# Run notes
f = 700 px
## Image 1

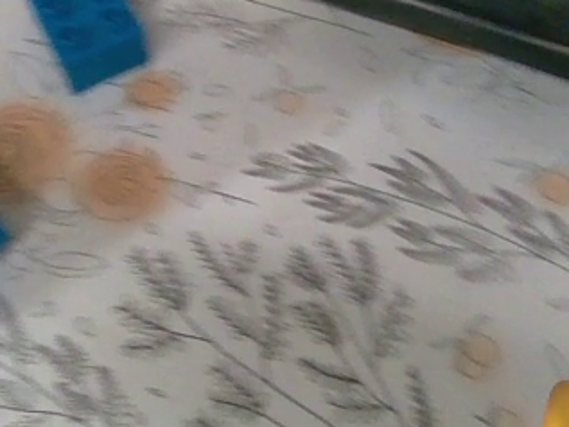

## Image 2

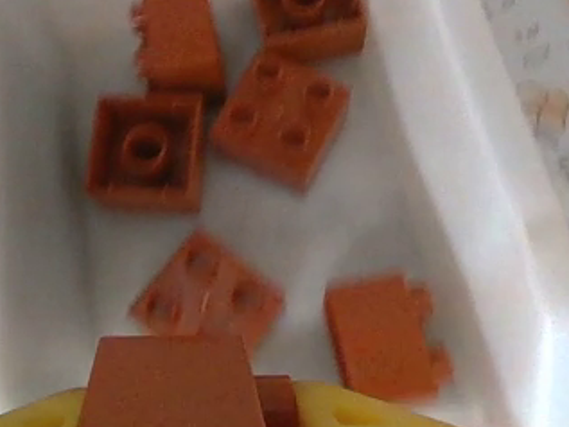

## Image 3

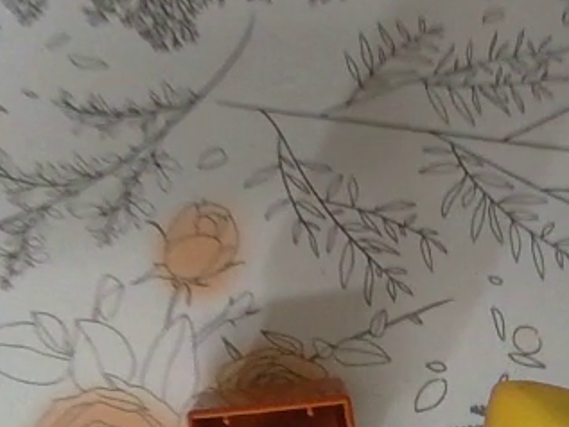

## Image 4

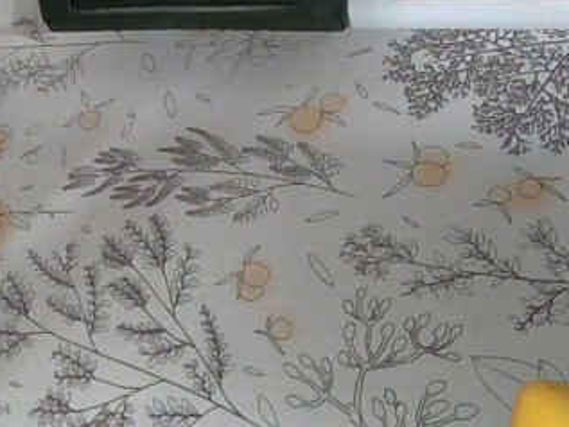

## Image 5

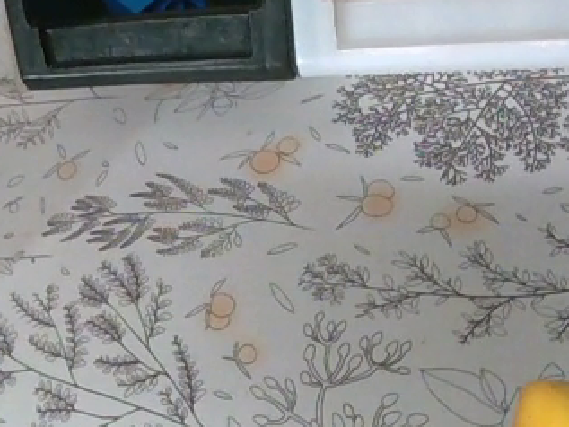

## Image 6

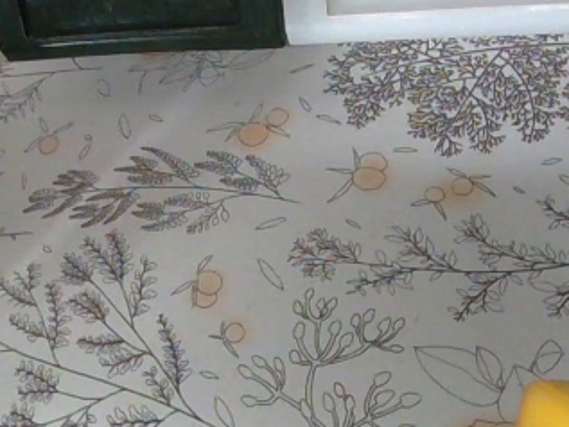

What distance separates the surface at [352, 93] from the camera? About 26.5 cm
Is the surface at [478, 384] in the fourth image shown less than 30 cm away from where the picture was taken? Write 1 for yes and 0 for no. 1
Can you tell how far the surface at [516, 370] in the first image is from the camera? About 20.9 cm
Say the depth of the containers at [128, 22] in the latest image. About 26.1 cm
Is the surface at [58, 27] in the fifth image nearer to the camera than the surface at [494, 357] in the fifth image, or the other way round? The surface at [494, 357] in the fifth image
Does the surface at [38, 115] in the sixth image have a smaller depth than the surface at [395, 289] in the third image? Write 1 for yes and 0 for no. 0
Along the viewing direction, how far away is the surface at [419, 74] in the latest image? About 26.3 cm
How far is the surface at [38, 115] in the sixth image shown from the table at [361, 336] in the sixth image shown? About 16.8 cm
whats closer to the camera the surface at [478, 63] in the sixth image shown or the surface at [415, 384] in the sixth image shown The surface at [415, 384] in the sixth image shown
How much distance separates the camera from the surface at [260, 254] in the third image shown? About 16.2 cm
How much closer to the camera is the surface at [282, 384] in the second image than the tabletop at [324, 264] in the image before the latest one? 16.4 cm
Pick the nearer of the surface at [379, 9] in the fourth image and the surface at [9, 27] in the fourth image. The surface at [379, 9] in the fourth image
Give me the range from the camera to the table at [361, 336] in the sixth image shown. About 22.7 cm
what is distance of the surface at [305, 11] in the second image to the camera About 21.1 cm
